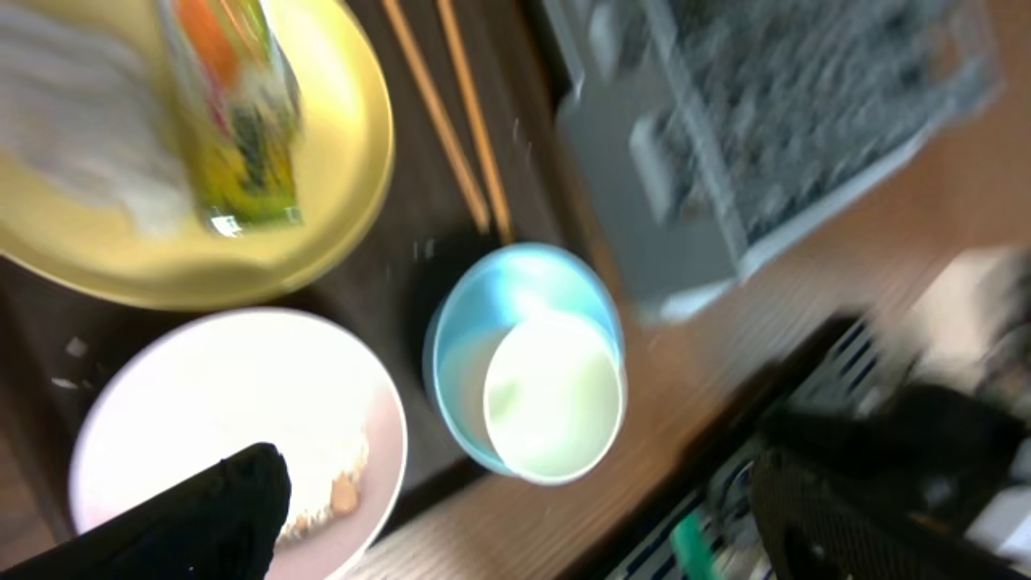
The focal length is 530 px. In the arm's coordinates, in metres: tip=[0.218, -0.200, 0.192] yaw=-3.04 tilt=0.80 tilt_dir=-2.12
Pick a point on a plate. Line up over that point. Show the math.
Plate: pixel (198, 271)
Spot straight below the gripper: (309, 407)
Offset right in the picture ~ -0.052 m
Offset up in the picture ~ 0.062 m
Picture right, in the arm's axes = (cos(yaw), sin(yaw)) = (cos(-3.04), sin(-3.04)) = (-0.995, -0.101)
Picture up, in the arm's axes = (-sin(yaw), cos(yaw)) = (0.101, -0.995)
Move = offset right * picture right + offset up * picture up = -0.052 * (-0.995, -0.101) + 0.062 * (0.101, -0.995) = (0.058, -0.056) m
Target = tip + move = (0.218, -0.200) + (0.058, -0.056) = (0.276, -0.256) m
Distance to move = sqrt(0.058**2 + (-0.056)**2) = 0.081 m
Lined up before the move (within 0.02 m)? 0.081 >= 0.02, so no
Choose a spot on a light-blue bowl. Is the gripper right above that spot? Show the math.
Light-blue bowl: pixel (532, 281)
Spot straight below the gripper: (309, 407)
Offset right in the picture ~ 0.117 m
Offset up in the picture ~ 0.072 m
Picture right, in the arm's axes = (cos(yaw), sin(yaw)) = (cos(-3.04), sin(-3.04)) = (-0.995, -0.101)
Picture up, in the arm's axes = (-sin(yaw), cos(yaw)) = (0.101, -0.995)
Move = offset right * picture right + offset up * picture up = 0.117 * (-0.995, -0.101) + 0.072 * (0.101, -0.995) = (-0.109, -0.083) m
Target = tip + move = (0.218, -0.200) + (-0.109, -0.083) = (0.109, -0.283) m
Distance to move = sqrt((-0.109)**2 + (-0.083)**2) = 0.137 m
Lined up (within 0.02 m)? 0.137 >= 0.02, so no
